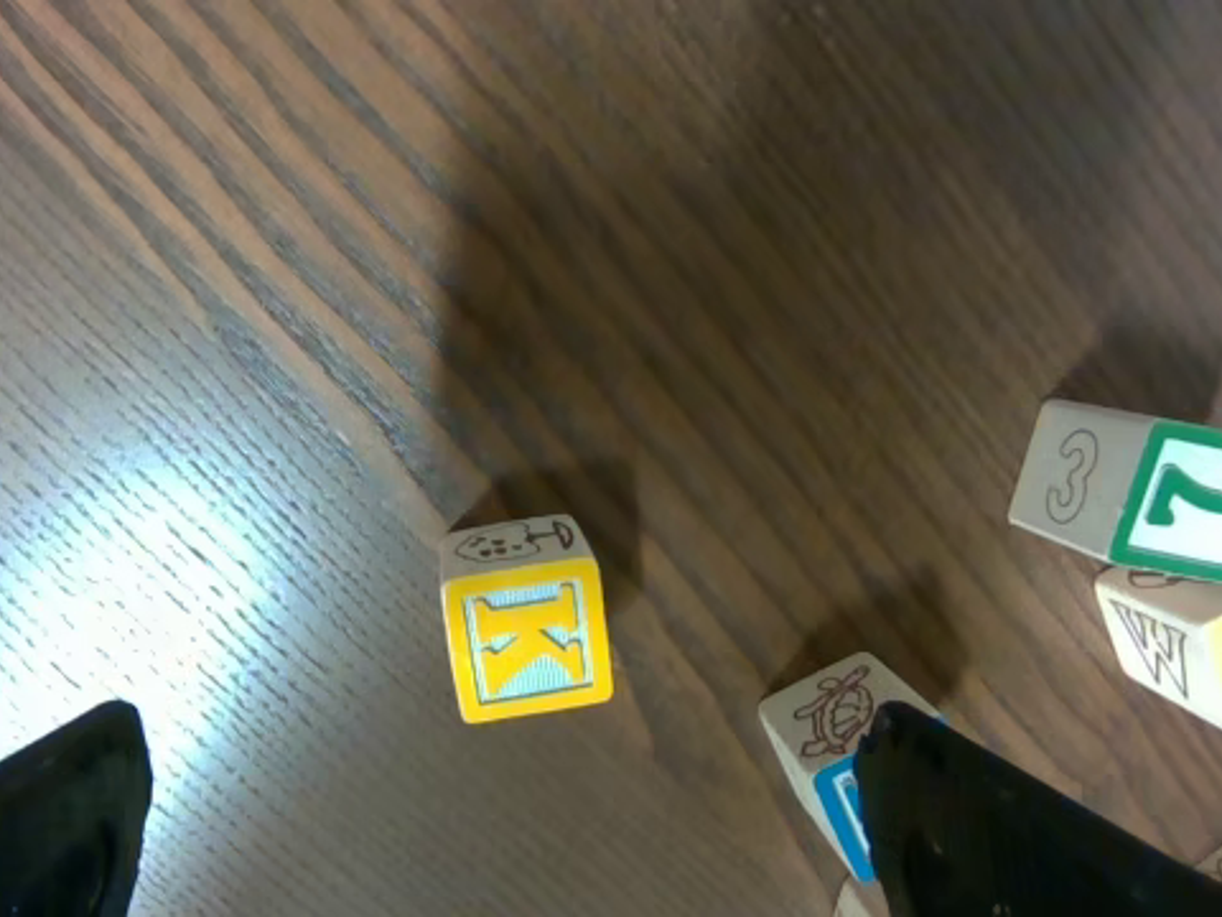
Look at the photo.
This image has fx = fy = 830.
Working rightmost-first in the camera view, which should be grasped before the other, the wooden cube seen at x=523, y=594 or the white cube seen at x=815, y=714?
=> the white cube
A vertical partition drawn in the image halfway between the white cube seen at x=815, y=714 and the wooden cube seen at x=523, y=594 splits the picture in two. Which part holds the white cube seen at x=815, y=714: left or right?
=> right
